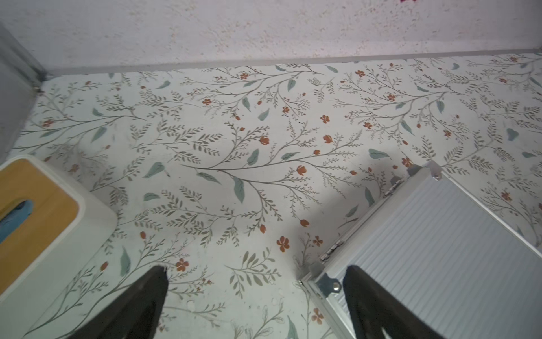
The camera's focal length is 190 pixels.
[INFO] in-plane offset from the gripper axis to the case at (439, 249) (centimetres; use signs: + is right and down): 17.1, 5.8
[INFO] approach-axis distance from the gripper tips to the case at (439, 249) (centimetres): 6.5
